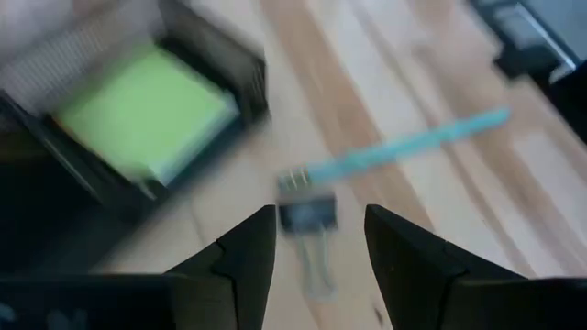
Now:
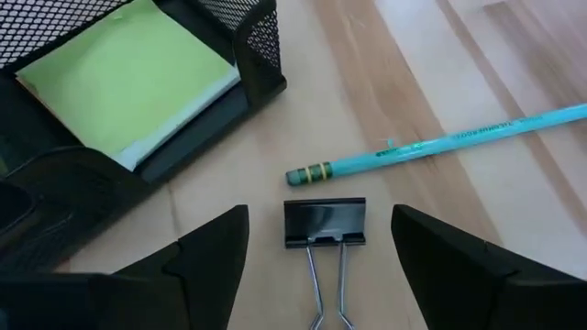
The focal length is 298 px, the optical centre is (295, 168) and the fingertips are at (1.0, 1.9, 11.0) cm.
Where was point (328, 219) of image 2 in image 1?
[311, 215]
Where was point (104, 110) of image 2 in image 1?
[126, 137]
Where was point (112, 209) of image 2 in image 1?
[147, 215]
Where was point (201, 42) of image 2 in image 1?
[198, 82]
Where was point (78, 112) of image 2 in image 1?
[102, 138]
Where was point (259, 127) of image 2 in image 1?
[251, 146]
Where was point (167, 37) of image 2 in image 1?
[169, 78]
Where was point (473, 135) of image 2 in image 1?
[407, 145]
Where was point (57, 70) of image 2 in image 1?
[81, 107]
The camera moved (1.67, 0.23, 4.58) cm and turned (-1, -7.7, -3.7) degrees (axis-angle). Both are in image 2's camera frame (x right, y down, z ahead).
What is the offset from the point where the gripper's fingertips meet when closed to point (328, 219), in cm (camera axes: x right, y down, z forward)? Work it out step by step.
In image 1: (311, 215)
Lens distortion: small
With the camera's turn undone = (311, 215) rotated by (1, 7.7, 3.7) degrees = (349, 213)
Disparity in x = 349 - 328 = 21 px
Pixels from centre = 349 - 295 = 54 px
Depth = (focal length * move right - pixels from centre * move ahead) / disparity = (298 * 1.67 - 54 * 4.58) / 21 = (497.66 - 247.32) / 21 = 250.34 / 21 = 11.9 cm
Right of the camera = (x - centre x) * depth / focal length = (328 - 295) * 11.9 / 298 = 1.3 cm
Down from the camera = (y - centre y) * depth / focal length = (219 - 168) * 11.9 / 298 = 2.0 cm
Offset = (right, down, depth) - fingertips = (1.3, 2.0, 11.9) - (1.0, 1.9, 11.0) = (0.3, 0.1, 0.9) cm
Between the fingers? maybe
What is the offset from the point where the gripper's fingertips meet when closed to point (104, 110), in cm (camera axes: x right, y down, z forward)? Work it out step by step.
In image 1: (126, 137)
Lens distortion: small
With the camera's turn undone = (126, 137) rotated by (1, 7.7, 3.7) degrees = (177, 125)
Disparity in x = 177 - 104 = 73 px
Pixels from centre = 177 - 295 = -118 px
Depth = (focal length * move right - pixels from centre * move ahead) / disparity = (298 * 1.67 - (-118) * 4.58) / 73 = (497.66 - (-540.44)) / 73 = 1038.1 / 73 = 14.2 cm
Right of the camera = (x - centre x) * depth / focal length = (104 - 295) * 14.2 / 298 = -9.1 cm
Down from the camera = (y - centre y) * depth / focal length = (110 - 168) * 14.2 / 298 = -2.8 cm
Offset = (right, down, depth) - fingertips = (-9.1, -2.8, 14.2) - (1.0, 1.9, 11.0) = (-10.1, -4.7, 3.2) cm
Between the fingers? no
